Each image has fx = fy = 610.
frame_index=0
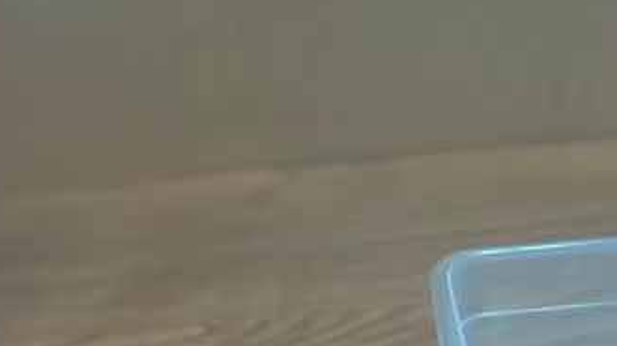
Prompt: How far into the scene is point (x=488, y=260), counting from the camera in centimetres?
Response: 25.9 cm.

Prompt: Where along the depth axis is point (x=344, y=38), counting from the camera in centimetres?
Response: 58.2 cm.

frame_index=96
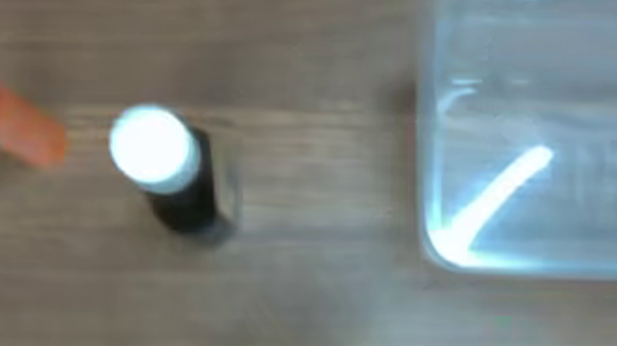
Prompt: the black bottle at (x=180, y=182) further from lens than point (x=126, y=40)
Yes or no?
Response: No.

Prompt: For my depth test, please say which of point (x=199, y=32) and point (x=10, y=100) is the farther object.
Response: Point (x=199, y=32).

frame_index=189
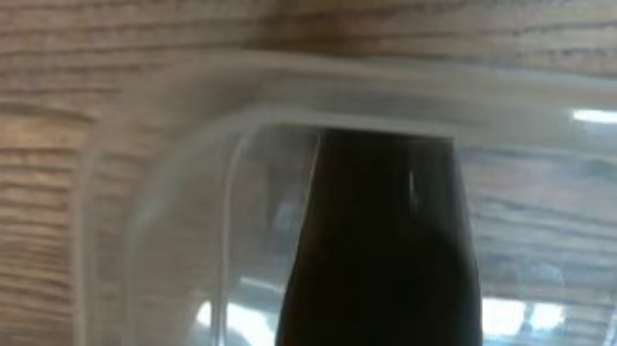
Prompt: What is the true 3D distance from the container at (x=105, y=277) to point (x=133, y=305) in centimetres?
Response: 1.2 cm.

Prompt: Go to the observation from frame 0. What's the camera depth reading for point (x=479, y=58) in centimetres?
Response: 58.6 cm.

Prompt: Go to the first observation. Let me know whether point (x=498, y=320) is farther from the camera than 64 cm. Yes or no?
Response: No.

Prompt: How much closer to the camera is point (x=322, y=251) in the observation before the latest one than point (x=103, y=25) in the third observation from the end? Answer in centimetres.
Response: 24.2 cm.

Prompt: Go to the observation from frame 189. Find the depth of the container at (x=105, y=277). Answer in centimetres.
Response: 18.7 cm.

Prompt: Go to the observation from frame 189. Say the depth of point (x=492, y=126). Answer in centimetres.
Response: 15.4 cm.

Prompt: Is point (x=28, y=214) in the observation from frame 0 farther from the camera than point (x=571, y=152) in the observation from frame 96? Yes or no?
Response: Yes.

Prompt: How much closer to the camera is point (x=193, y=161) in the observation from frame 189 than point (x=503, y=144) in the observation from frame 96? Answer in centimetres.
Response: 17.8 cm.

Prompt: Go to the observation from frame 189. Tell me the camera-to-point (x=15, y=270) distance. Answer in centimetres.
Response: 19.2 cm.

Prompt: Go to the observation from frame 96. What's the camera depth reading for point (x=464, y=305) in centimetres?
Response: 32.8 cm.

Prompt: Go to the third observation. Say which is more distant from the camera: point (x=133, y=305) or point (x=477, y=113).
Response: Point (x=133, y=305).

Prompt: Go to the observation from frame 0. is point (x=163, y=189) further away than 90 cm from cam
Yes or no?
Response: No.

